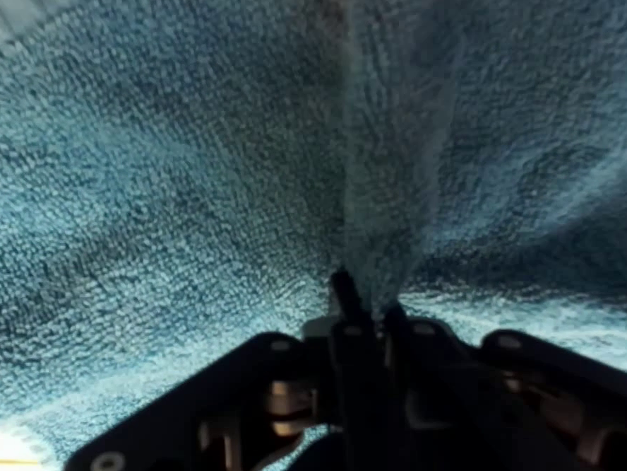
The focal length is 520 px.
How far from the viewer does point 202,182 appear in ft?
0.474

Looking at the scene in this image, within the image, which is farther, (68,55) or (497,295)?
(497,295)

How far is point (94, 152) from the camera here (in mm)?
136

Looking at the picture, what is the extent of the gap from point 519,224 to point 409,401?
0.068m

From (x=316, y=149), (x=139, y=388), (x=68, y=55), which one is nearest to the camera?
(x=68, y=55)

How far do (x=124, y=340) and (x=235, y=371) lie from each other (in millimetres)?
63

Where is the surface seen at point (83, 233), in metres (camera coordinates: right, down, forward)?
(-0.067, -0.001, 0.147)

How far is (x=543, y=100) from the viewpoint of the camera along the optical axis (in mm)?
146

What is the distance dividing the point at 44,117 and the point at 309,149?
0.071 m

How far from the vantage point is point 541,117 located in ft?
0.485

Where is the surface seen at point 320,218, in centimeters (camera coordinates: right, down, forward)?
(0.2, -0.5, 15.4)

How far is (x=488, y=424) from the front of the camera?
91mm

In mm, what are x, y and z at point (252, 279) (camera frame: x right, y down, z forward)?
(-19, 14, 158)

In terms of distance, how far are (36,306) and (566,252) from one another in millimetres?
162

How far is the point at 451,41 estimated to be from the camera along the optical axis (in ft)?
0.451

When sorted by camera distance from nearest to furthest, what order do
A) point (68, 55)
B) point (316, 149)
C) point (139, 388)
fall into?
1. point (68, 55)
2. point (316, 149)
3. point (139, 388)

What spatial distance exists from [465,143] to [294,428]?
9.0cm

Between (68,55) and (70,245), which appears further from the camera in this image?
(70,245)

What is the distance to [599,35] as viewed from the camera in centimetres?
14.1

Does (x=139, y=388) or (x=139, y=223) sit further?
(x=139, y=388)

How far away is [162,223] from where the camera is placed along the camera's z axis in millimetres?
148

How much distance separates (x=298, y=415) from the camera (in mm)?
123

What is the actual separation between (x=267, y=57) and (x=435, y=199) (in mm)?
62
